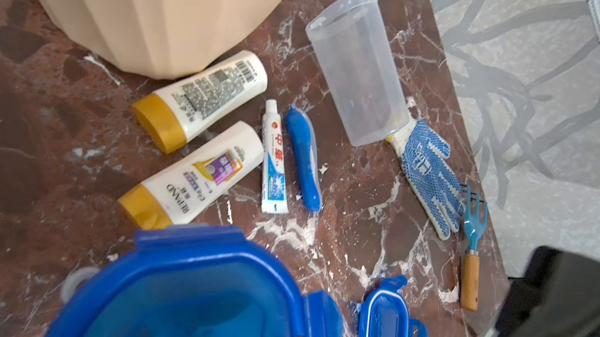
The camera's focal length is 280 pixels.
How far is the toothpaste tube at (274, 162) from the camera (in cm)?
26.5
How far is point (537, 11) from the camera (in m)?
0.510
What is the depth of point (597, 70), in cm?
46.8
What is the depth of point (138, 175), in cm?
21.6
